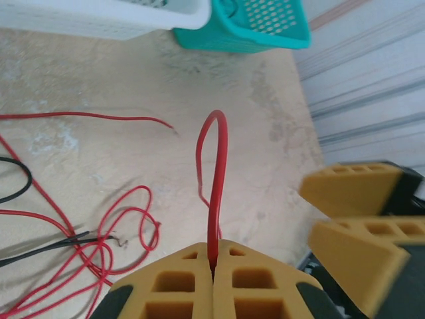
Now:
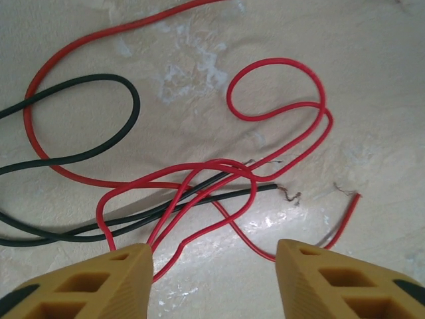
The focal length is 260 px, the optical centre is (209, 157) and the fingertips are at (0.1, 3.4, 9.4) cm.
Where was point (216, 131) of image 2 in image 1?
[69, 174]
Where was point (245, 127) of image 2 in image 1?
[90, 172]
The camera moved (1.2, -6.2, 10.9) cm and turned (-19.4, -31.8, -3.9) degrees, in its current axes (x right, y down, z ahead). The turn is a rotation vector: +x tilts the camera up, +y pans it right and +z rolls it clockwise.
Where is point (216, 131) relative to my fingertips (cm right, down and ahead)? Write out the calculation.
In image 1: (69, 174)
Lens distortion: small
Corrected for the turn = (69, 174) rotated by (19.4, 31.8, 3.9) degrees = (226, 81)
Disparity in y = 81 - 131 = -50 px
Pixels from centre = 81 - 157 = -76 px
Depth = (focal length * move down - pixels from centre * move ahead) / disparity = (260 * (-6.2) - (-76) * 10.9) / (-50) = (-1612 - (-828.4)) / (-50) = -783.6 / (-50) = 15.7 cm
Right of the camera = (x - centre x) * depth / focal length = (216 - 209) * 15.7 / 260 = 0.4 cm
Down from the camera = (y - centre y) * depth / focal length = (131 - 157) * 15.7 / 260 = -1.6 cm
Offset = (right, down, depth) - fingertips = (0.4, -1.6, 15.7) - (0.1, 3.4, 9.4) = (0.3, -5.0, 6.3) cm
If I closed now, would that point be between the fingertips? no
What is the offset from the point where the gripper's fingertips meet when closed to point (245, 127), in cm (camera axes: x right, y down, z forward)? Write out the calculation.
In image 1: (90, 172)
Lens distortion: small
Corrected for the turn = (90, 172) rotated by (19.4, 31.8, 3.9) degrees = (244, 79)
Disparity in y = 79 - 127 = -48 px
Pixels from centre = 79 - 157 = -78 px
Depth = (focal length * move down - pixels from centre * move ahead) / disparity = (260 * (-6.2) - (-78) * 10.9) / (-48) = (-1612 - (-850.2)) / (-48) = -761.8 / (-48) = 15.9 cm
Right of the camera = (x - centre x) * depth / focal length = (245 - 209) * 15.9 / 260 = 2.2 cm
Down from the camera = (y - centre y) * depth / focal length = (127 - 157) * 15.9 / 260 = -1.8 cm
Offset = (right, down, depth) - fingertips = (2.2, -1.8, 15.9) - (0.1, 3.4, 9.4) = (2.1, -5.2, 6.5) cm
If I closed now, would that point be between the fingertips? no
